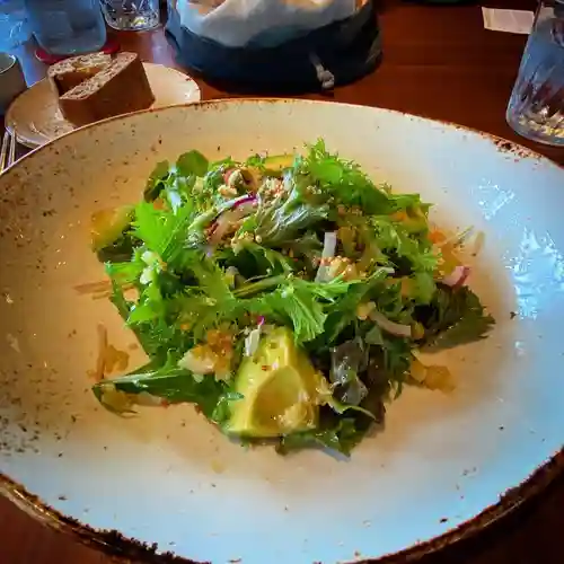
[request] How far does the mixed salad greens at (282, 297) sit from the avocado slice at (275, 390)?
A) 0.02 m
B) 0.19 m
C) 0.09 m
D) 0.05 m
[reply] D
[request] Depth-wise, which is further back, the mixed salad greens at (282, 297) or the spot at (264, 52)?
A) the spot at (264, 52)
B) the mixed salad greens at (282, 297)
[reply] A
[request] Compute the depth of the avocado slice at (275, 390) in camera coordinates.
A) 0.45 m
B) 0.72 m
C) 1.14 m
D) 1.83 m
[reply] A
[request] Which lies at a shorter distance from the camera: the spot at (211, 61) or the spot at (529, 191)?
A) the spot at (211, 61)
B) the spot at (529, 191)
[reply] B
